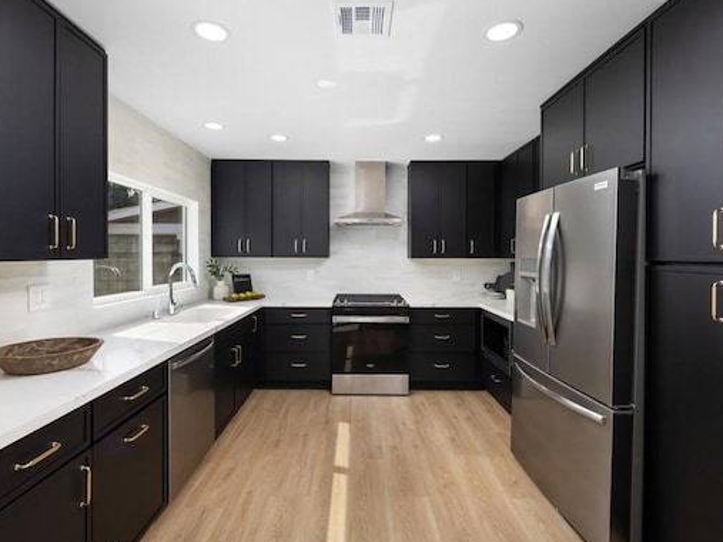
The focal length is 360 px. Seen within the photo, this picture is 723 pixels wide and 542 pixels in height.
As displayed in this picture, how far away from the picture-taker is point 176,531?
1.80 metres

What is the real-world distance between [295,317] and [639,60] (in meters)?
3.11

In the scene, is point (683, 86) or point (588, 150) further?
point (588, 150)

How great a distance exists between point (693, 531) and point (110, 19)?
3134 millimetres

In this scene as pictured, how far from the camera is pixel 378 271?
425 cm

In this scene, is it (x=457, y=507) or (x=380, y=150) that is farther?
(x=380, y=150)

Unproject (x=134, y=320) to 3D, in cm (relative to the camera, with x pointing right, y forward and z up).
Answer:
(-163, 254, -35)

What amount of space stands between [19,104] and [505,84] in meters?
2.35

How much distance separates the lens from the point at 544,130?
7.86ft

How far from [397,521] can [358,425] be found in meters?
1.06

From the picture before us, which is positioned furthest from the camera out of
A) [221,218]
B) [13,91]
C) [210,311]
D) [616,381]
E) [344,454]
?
[221,218]

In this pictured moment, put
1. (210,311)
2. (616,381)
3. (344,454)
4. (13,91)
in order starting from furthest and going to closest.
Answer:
1. (210,311)
2. (344,454)
3. (616,381)
4. (13,91)

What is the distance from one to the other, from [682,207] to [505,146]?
2234mm

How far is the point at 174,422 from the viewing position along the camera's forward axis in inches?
75.1

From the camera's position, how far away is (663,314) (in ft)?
4.91

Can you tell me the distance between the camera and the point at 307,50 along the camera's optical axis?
1752mm

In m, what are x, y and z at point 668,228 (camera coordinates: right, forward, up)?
(1.23, 1.46, 0.17)

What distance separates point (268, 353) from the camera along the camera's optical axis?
11.9 ft

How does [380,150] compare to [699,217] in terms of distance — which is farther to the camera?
[380,150]

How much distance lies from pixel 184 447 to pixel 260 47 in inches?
85.7

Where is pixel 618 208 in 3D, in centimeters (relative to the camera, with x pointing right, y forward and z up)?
(108, 153, 26)

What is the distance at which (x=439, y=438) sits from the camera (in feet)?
9.06

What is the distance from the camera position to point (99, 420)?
1.33 meters
